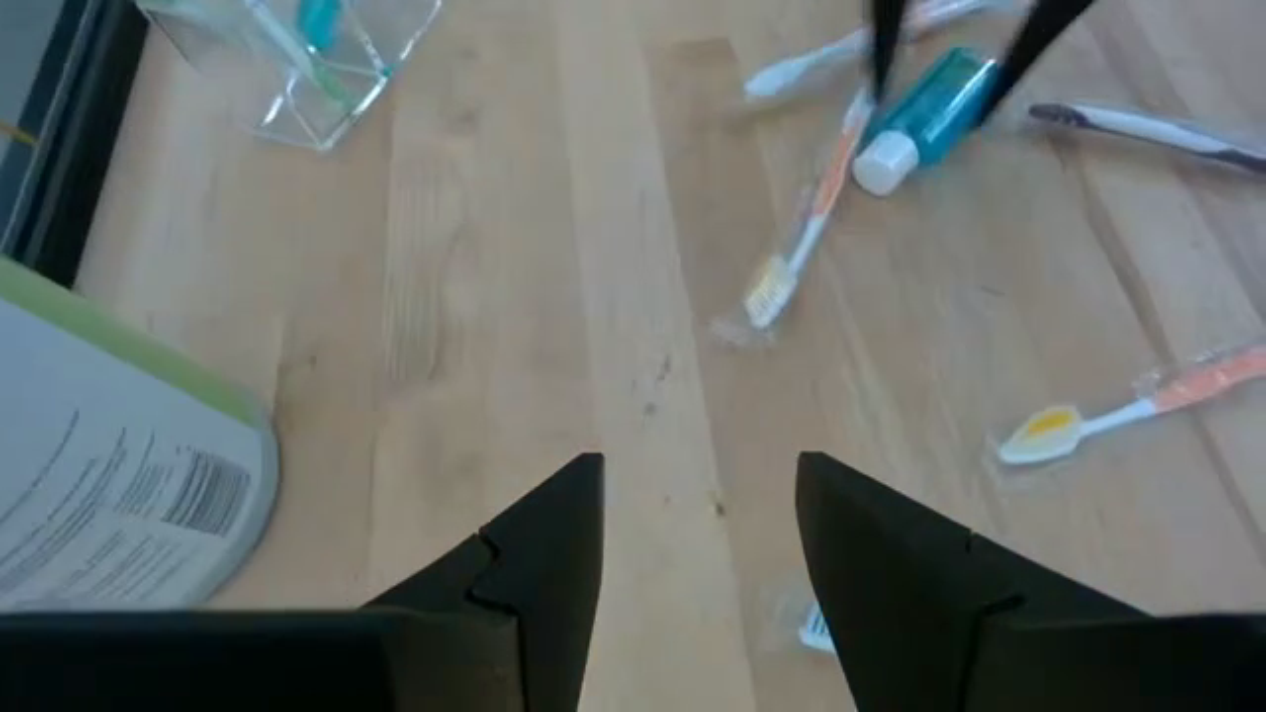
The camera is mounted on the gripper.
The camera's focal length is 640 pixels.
How big is the mouthwash bottle at (930, 119) along its longest side, in millimetres?
87 mm
open gripper how much for the mouthwash bottle at (930, 119), in millimetres?
33 mm
